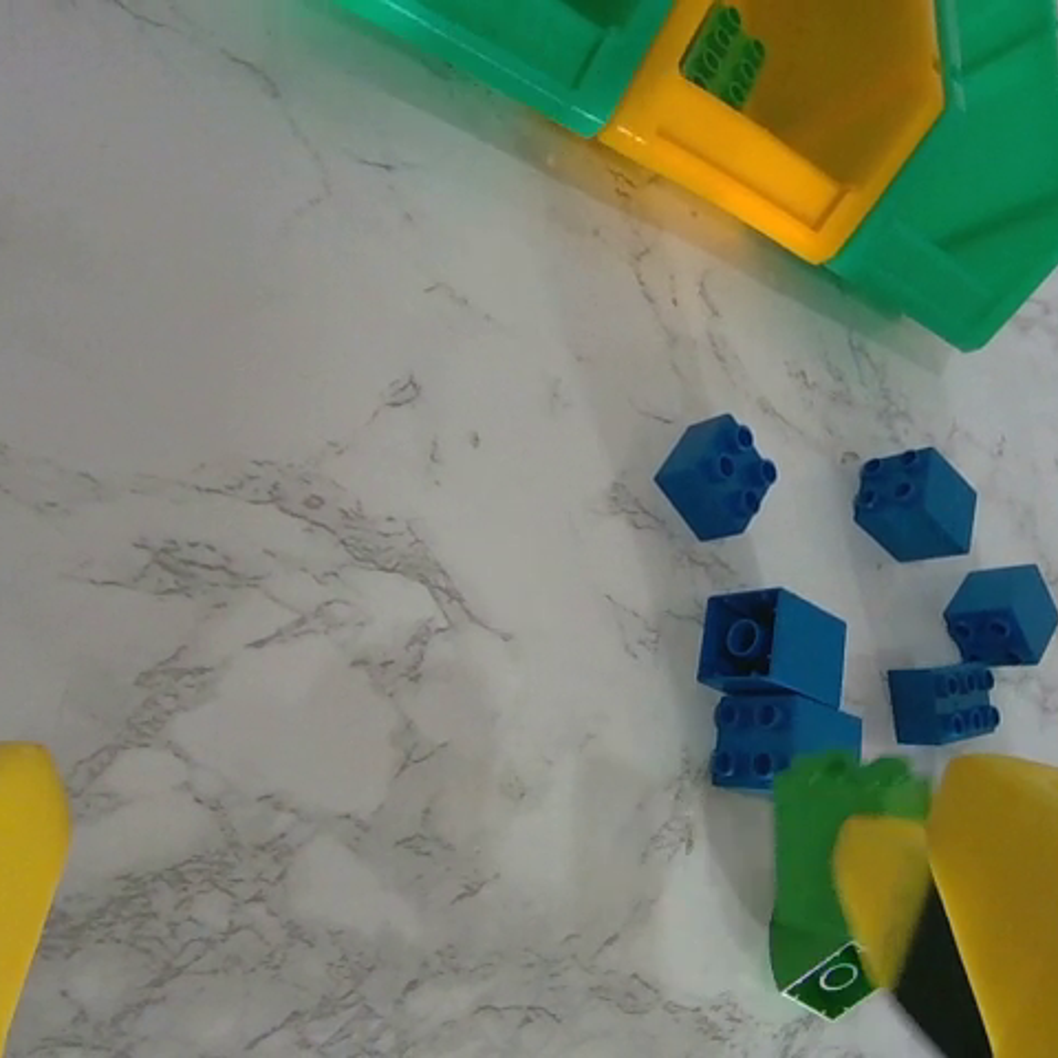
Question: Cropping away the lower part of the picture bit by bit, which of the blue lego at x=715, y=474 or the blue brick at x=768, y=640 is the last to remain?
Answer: the blue lego

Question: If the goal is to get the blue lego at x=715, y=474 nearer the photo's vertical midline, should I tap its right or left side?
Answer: right

